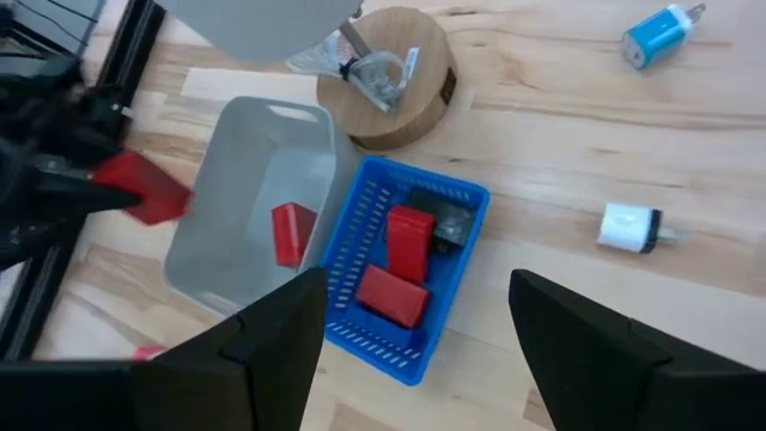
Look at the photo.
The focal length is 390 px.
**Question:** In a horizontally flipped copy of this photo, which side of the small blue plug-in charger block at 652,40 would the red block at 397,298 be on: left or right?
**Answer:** right

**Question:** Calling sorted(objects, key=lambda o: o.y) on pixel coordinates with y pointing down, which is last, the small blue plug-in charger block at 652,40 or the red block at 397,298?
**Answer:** the red block

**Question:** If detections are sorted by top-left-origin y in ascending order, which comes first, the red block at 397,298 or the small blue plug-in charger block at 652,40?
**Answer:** the small blue plug-in charger block

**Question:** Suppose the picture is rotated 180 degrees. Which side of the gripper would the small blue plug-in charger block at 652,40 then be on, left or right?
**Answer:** left

